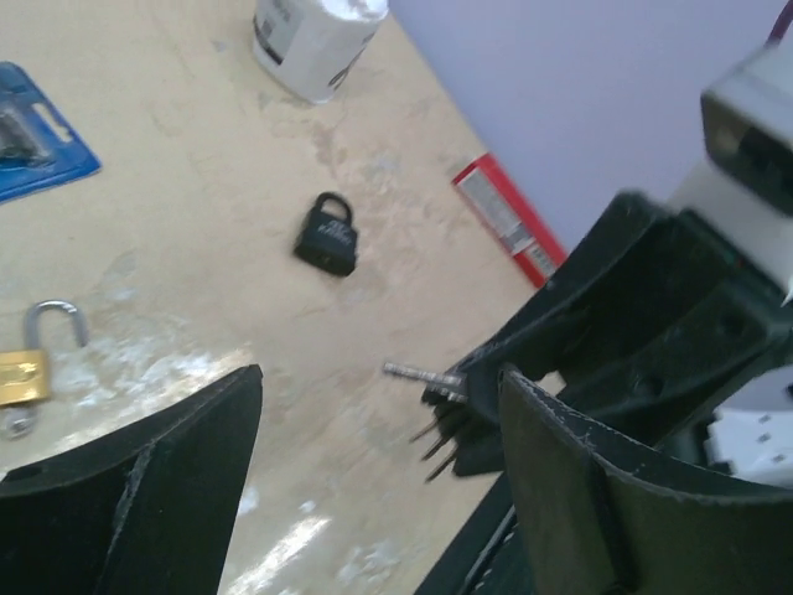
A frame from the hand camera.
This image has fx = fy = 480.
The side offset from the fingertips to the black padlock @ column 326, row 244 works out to 6.0 centimetres left.
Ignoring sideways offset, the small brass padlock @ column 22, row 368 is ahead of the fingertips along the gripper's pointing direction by 7.9 centimetres.
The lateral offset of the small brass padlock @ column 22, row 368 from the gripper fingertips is 21.6 centimetres left.
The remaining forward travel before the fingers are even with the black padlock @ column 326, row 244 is 24.5 centimetres.
